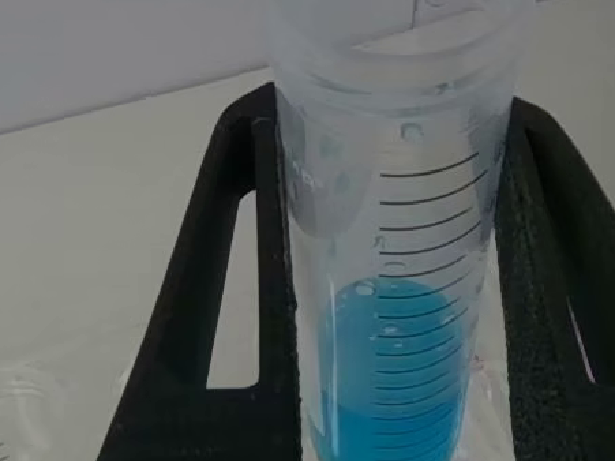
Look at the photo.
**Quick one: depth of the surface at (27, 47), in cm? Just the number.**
36.5

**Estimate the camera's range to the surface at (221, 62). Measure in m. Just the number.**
0.407

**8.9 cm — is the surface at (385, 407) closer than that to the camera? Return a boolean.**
false

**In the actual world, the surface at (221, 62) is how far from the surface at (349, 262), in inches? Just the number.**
11.9

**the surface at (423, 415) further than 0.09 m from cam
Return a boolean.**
true

